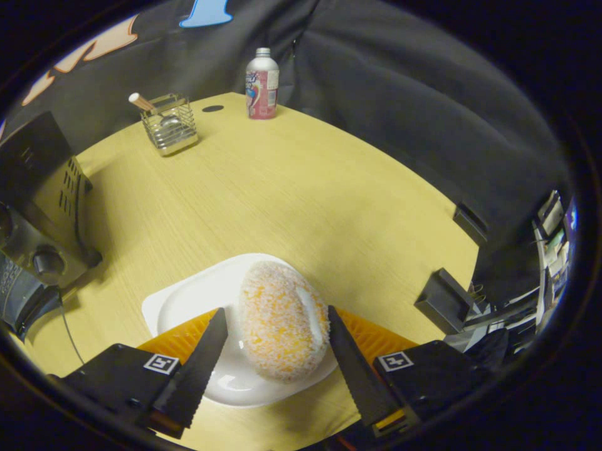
Operator: Are the camera and the metal bottle at pixel (262, 84) separated by more than 5 inches? Yes or no?
Robot: yes
Operator: ok so the spot at pixel (281, 194) and the white plate at pixel (199, 294), which one is further away from the camera in this shot
Answer in a sentence.
Robot: Comparing the spot at pixel (281, 194) with the white plate at pixel (199, 294), the object at greater depth is the spot at pixel (281, 194).
Operator: If I drew a straight line from the black block at pixel (441, 297) to the table at pixel (276, 188), how long would it be? Answer in a sentence.
Robot: The Euclidean distance from the black block at pixel (441, 297) to the table at pixel (276, 188) measures 9.6 inches.
